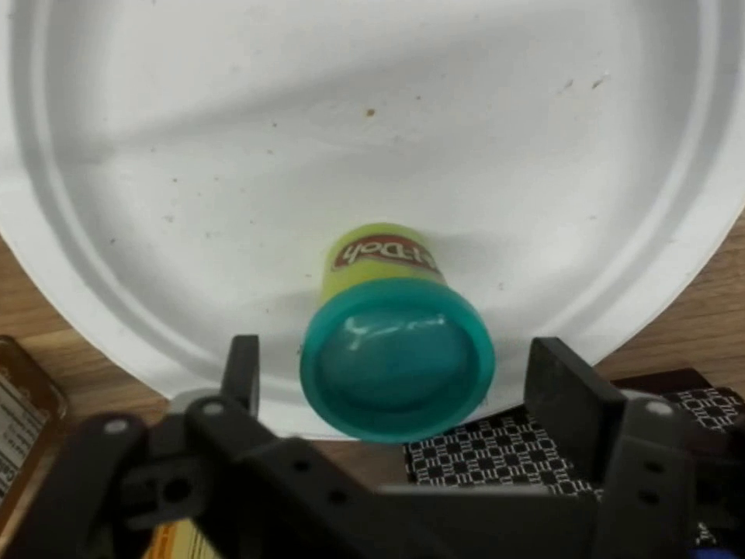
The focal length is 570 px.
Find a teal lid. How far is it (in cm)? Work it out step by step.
Location: (399, 350)
Edge pixels: (301, 360), (493, 360)
Size in the image = 493 - 301 = 192 px
Actual size: about 4.9 cm
Depth = focal length * actual size / size in the image = 570 * 4.9 / 192 = 14.5 cm
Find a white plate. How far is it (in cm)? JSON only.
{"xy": [192, 130], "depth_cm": 17.2}
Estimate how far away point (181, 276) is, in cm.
19.6
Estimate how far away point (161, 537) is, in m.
0.235
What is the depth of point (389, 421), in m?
0.158
